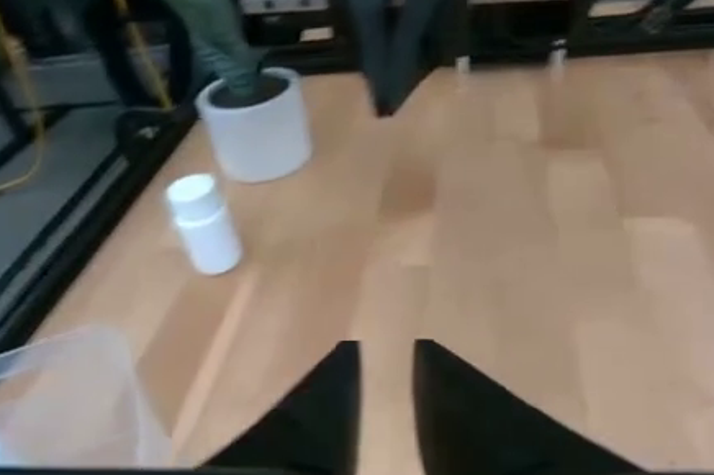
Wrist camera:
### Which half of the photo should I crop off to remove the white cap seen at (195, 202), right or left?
Left

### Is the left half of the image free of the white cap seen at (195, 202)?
No

